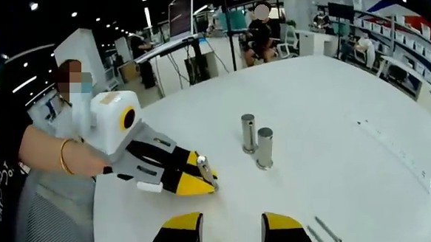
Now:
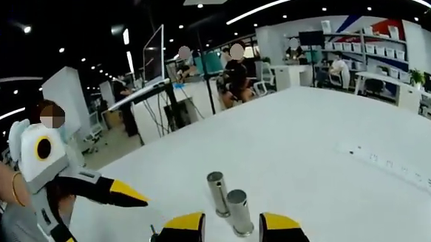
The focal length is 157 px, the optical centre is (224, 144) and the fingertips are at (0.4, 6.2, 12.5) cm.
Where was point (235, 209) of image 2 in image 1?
[263, 142]
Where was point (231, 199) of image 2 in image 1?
[260, 134]
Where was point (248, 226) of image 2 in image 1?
[269, 162]
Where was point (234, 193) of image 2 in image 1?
[263, 130]
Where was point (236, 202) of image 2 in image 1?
[265, 136]
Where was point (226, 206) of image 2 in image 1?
[252, 144]
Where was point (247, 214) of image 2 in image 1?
[270, 150]
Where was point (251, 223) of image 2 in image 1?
[271, 161]
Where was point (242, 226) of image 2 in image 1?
[265, 161]
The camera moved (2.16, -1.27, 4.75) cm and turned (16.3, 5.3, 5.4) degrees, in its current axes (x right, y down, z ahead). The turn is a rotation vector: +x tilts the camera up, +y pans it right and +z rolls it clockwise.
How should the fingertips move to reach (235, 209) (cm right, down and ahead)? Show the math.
In image 1: (263, 142)
Lens distortion: too large to triangulate
Depth ≈ 13.9 cm
Right of the camera ≈ 1.1 cm
Down from the camera ≈ 6.1 cm
From the fingertips = (right, down, depth) - fingertips = (1.1, 6.1, 13.9) - (0.4, 6.2, 12.5) = (0.7, -0.1, 1.4) cm
Between the fingers? maybe
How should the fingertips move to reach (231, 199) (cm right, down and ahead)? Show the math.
In image 1: (260, 134)
Lens distortion: too large to triangulate
Depth ≈ 14.0 cm
Right of the camera ≈ 0.6 cm
Down from the camera ≈ 5.1 cm
From the fingertips = (right, down, depth) - fingertips = (0.6, 5.1, 14.0) - (0.4, 6.2, 12.5) = (0.2, -1.1, 1.5) cm
Between the fingers? maybe
